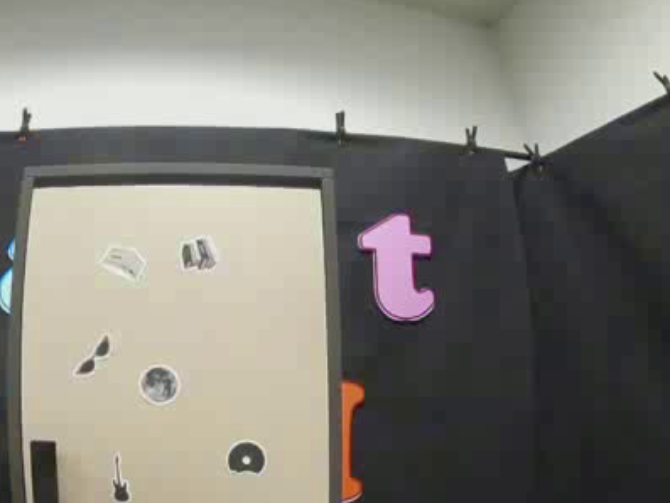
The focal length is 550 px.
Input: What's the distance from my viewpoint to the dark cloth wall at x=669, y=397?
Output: 101.1cm
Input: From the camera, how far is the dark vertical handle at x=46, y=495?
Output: 47.0cm
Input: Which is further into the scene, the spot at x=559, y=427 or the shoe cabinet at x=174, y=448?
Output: The spot at x=559, y=427
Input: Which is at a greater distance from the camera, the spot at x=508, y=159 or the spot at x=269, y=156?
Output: The spot at x=508, y=159
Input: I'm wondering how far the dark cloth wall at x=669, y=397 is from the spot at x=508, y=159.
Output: 89.5cm
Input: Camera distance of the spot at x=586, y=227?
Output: 131.6cm
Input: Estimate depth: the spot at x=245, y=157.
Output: 128.1cm
